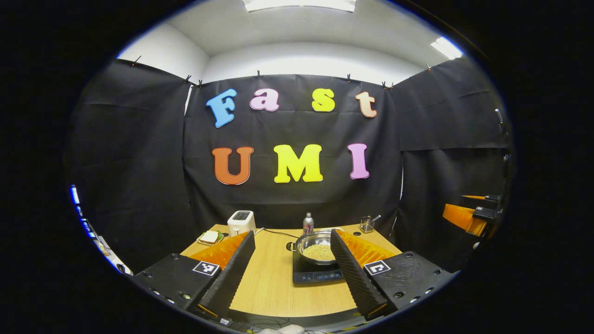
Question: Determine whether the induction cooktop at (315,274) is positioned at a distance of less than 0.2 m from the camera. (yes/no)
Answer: No.

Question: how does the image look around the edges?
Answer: Fisheye view, black around the edges

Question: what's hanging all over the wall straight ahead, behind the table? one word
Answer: Letters

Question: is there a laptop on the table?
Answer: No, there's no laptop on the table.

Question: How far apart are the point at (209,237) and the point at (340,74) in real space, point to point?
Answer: 1.63 m.

